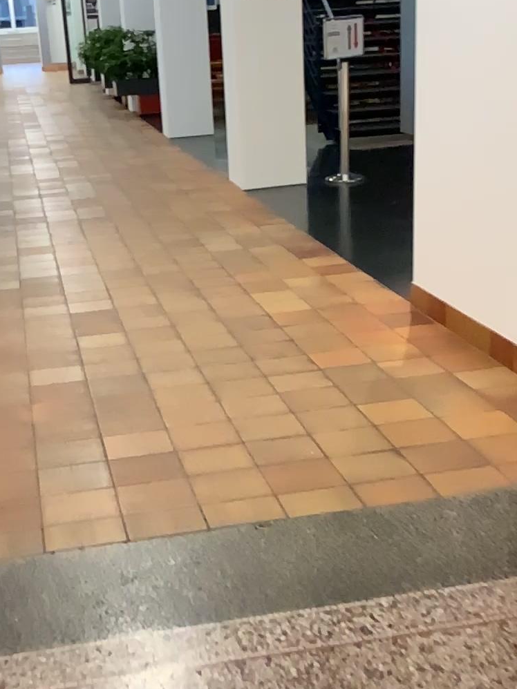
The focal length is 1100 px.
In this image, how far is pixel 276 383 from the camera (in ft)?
15.1

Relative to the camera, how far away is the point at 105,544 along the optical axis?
328cm

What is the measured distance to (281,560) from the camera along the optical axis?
3146mm

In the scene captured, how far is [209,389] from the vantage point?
4574 millimetres

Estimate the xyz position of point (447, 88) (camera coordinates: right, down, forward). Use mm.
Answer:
(821, -1111, 4882)

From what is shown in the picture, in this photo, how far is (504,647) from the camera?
2.67 metres

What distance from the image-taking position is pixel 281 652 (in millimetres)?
2685

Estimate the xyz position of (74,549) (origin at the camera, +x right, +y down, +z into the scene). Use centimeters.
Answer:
(-55, 61, 325)

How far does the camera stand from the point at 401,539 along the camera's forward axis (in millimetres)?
3250

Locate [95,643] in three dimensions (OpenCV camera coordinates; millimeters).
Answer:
(-414, 757, 2758)

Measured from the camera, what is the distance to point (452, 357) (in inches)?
189

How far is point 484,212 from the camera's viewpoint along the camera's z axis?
481cm
